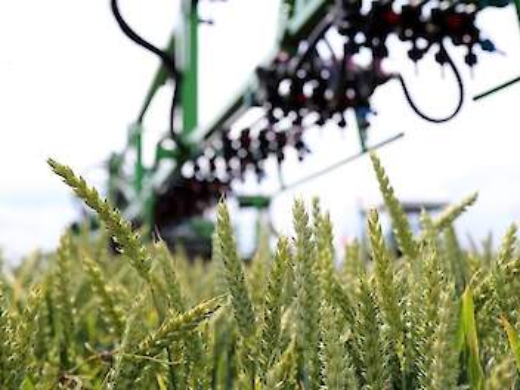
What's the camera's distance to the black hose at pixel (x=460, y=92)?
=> About 385.6 cm.
